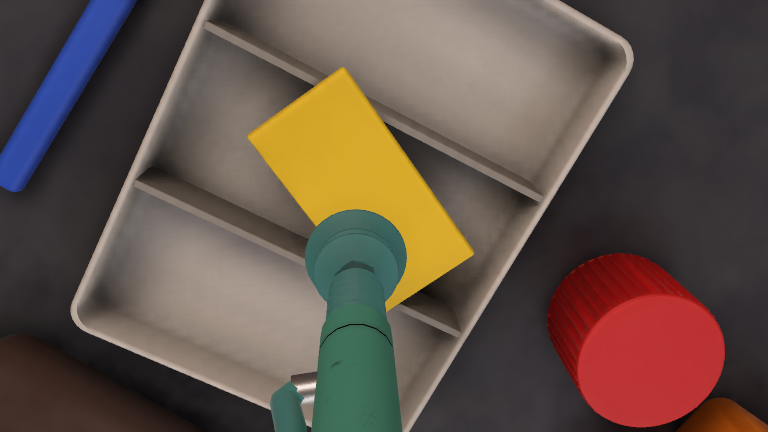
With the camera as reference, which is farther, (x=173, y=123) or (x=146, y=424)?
(x=146, y=424)

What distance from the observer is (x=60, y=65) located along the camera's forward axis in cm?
27.5

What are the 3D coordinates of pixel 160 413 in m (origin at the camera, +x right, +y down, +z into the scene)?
(-0.099, 0.088, 0.316)

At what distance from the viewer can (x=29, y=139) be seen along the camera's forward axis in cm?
28.3

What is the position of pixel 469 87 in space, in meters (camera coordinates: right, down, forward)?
(0.035, -0.052, 0.290)

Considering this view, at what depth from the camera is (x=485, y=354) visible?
0.331m

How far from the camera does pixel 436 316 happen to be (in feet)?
0.981

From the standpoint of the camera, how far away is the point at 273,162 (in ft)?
0.881

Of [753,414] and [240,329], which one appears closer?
[240,329]

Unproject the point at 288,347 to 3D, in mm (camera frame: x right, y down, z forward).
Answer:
(-43, 59, 322)

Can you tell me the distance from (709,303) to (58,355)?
291 mm

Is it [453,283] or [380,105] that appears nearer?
[380,105]

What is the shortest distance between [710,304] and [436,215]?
14.5cm

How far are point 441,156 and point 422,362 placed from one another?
0.095 meters

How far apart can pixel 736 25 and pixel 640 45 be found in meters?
0.040

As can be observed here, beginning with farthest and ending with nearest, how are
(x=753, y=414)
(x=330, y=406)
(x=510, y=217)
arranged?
(x=753, y=414), (x=510, y=217), (x=330, y=406)

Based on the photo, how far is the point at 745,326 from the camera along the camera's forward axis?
1.091ft

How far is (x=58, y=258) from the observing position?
0.308 meters

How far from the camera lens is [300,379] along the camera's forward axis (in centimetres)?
15.7

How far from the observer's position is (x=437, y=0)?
279 millimetres

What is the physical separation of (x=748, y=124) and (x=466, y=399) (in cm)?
17.4

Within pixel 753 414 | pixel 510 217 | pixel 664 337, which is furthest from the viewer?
pixel 753 414

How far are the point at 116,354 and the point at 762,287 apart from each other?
29.6 centimetres
